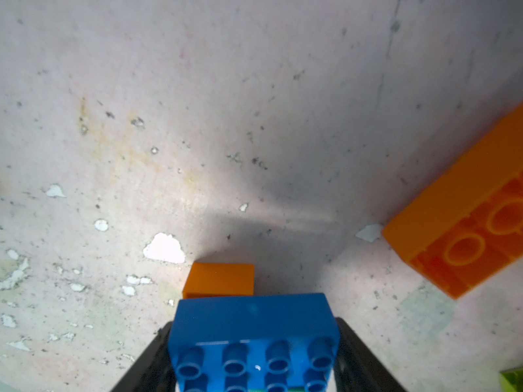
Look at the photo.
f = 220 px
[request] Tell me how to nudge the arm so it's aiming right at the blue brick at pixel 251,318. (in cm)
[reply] 0.0 cm to the right / 1.4 cm up
